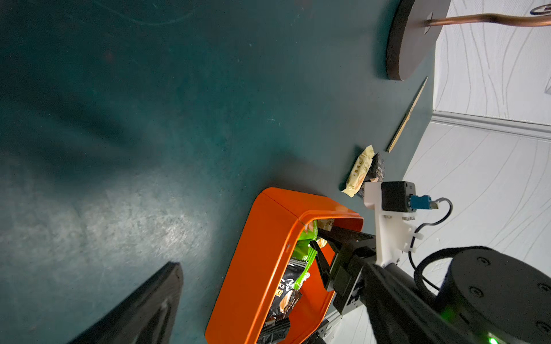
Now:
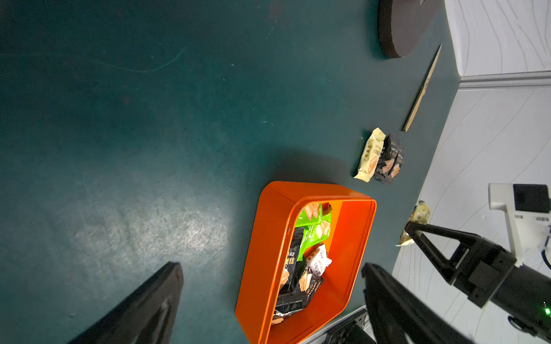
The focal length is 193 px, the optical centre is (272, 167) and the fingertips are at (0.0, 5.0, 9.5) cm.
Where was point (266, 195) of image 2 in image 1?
[262, 202]
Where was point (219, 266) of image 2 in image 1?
[196, 280]
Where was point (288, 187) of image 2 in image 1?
[288, 197]
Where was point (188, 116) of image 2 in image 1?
[189, 95]
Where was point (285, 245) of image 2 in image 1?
[281, 263]
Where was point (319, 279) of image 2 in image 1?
[297, 295]
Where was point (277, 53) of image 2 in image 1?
[297, 46]
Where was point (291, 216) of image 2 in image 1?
[292, 231]
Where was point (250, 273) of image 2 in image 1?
[231, 290]
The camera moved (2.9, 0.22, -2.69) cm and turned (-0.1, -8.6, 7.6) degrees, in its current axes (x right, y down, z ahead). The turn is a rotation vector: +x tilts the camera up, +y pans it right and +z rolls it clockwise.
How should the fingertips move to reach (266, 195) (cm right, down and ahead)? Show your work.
Match in image 1: (262, 202)
Lens distortion: small
Corrected for the turn = (262, 202) rotated by (0.1, 8.6, -7.6) degrees = (296, 201)
Disparity in x = 296 - 266 = 30 px
Pixels from centre = 296 - 272 = 24 px
Depth = (focal length * move right - pixels from centre * move ahead) / disparity = (193 * 2.9 - 24 * (-2.69)) / 30 = (559.7 - (-64.56)) / 30 = 624.26 / 30 = 20.8 cm
Right of the camera ~ -0.7 cm
Down from the camera ~ 2.8 cm
Offset = (right, down, depth) - fingertips = (-0.7, 2.8, 20.8) - (0.0, 5.0, 9.5) = (-0.7, -2.2, 11.3) cm
Between the fingers? no
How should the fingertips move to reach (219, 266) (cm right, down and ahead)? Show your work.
Match in image 1: (196, 280)
Lens distortion: small
Corrected for the turn = (196, 280) rotated by (0.1, 8.6, -7.6) degrees = (242, 282)
Disparity in x = 242 - 219 = 23 px
Pixels from centre = 242 - 272 = -30 px
Depth = (focal length * move right - pixels from centre * move ahead) / disparity = (193 * 2.9 - (-30) * (-2.69)) / 23 = (559.7 - 80.7) / 23 = 479 / 23 = 20.8 cm
Right of the camera ~ -5.8 cm
Down from the camera ~ 10.0 cm
Offset = (right, down, depth) - fingertips = (-5.8, 10.0, 20.8) - (0.0, 5.0, 9.5) = (-5.8, 5.0, 11.3) cm
Between the fingers? no
